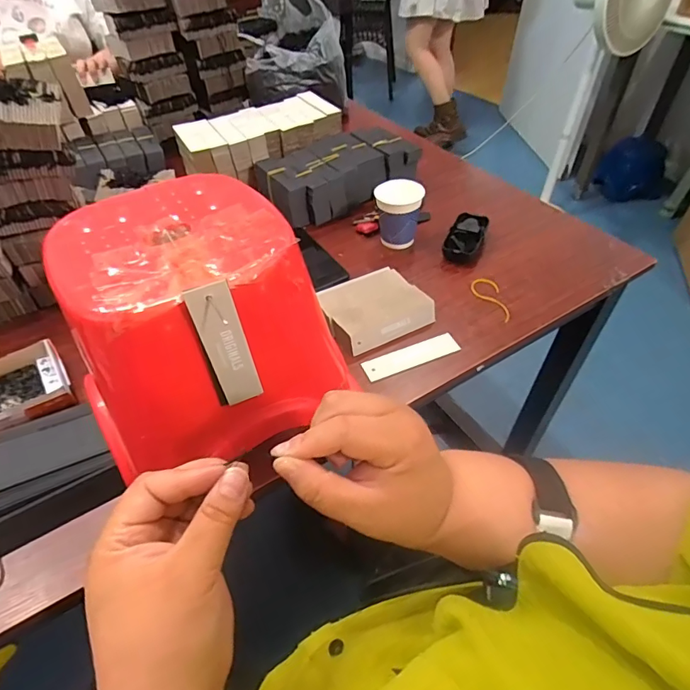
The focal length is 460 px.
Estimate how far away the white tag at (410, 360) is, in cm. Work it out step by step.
Endpoints: (365, 373), (455, 340)
True size ≈ 12.2 cm
Apparent size = √((455 − 365)² + (373 − 340)²) = 96 px
Distance = focal length × true size / apparent size = 460 × 12.2 / 96 = 58.5 cm
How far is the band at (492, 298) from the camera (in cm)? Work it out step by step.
Endpoints: (471, 282), (510, 316)
True size ≈ 7.4 cm
Apparent size = √((510 − 471)² + (316 − 282)²) = 52 px
Distance = focal length × true size / apparent size = 460 × 7.4 / 52 = 65.5 cm
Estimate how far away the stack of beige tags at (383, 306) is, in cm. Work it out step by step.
Endpoints: (332, 330), (424, 292)
True size ≈ 13.5 cm
Apparent size = √((424 − 332)² + (330 − 292)²) = 100 px
Distance = focal length × true size / apparent size = 460 × 13.5 / 100 = 62.1 cm
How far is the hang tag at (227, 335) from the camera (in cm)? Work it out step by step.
Endpoints: (203, 285), (244, 401)
True size ≈ 9.9 cm
Apparent size = √((244 − 203)² + (401 − 285)²) = 123 px
Distance = focal length × true size / apparent size = 460 × 9.9 / 123 = 37.0 cm
